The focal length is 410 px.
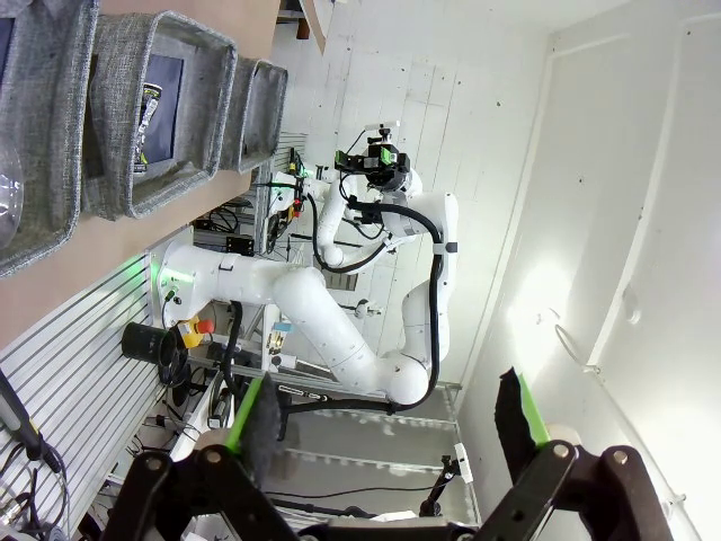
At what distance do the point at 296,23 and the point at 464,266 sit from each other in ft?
8.946

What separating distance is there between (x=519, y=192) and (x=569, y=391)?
1953mm

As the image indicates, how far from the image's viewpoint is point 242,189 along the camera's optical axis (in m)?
1.009

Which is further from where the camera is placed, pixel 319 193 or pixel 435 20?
pixel 435 20

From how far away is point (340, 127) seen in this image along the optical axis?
133.19 inches

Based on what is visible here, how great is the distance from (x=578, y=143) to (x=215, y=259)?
8.778 ft

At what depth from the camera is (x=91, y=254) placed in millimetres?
415

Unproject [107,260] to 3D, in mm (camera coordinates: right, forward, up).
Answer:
(-332, 455, 20)

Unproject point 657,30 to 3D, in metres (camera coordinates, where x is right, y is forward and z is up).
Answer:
(1.655, 1.568, 1.389)

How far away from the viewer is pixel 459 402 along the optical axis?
4.323 meters

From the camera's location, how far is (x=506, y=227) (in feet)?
11.977

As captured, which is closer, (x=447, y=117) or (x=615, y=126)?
(x=615, y=126)

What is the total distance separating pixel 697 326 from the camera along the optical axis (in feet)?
4.321

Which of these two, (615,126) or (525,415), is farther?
(615,126)

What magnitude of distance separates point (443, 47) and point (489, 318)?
262.6 centimetres

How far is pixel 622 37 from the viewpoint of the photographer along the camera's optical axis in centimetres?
193.3

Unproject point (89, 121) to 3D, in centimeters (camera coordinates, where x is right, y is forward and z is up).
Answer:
(-27.1, 31.7, 15.2)

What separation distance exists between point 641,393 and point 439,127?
264.8 cm

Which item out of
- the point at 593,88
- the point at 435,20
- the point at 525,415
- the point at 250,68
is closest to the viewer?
the point at 525,415

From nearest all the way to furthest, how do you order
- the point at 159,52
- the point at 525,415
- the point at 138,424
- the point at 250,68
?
the point at 525,415 < the point at 159,52 < the point at 250,68 < the point at 138,424

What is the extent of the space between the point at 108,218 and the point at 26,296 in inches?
4.91

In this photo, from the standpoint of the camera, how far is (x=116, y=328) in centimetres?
72.9

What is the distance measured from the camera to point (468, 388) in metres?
4.189
